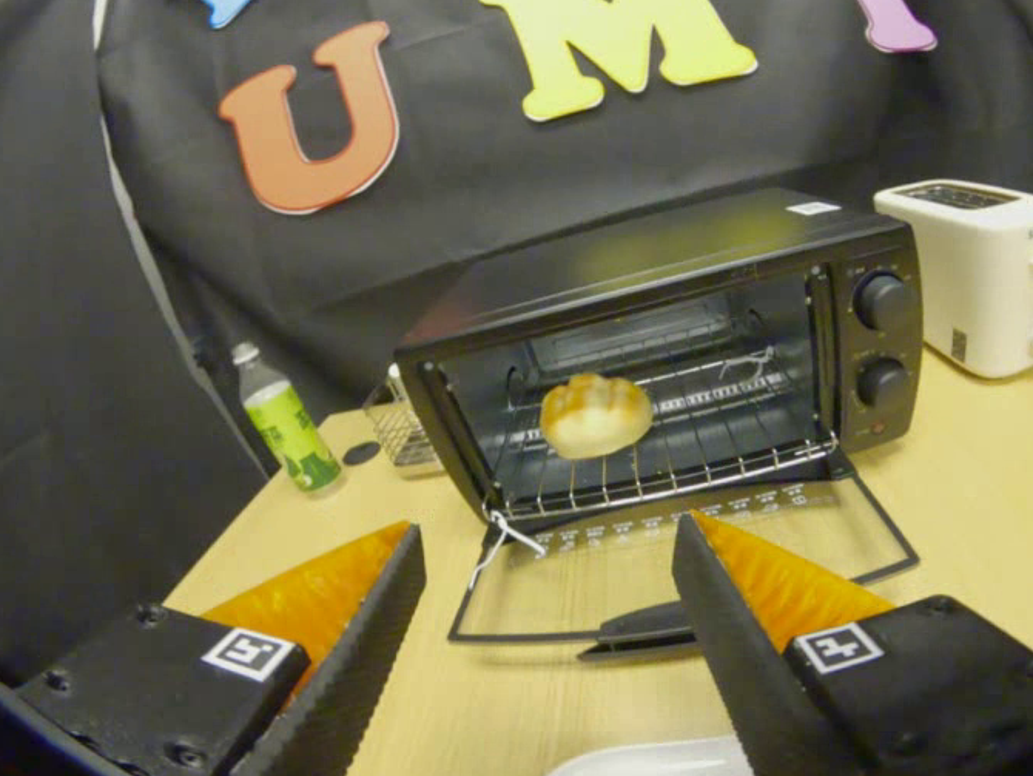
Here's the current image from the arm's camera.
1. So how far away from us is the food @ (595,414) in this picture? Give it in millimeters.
Approximately 314 mm.
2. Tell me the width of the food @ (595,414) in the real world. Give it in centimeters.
Approximately 7.3 cm.
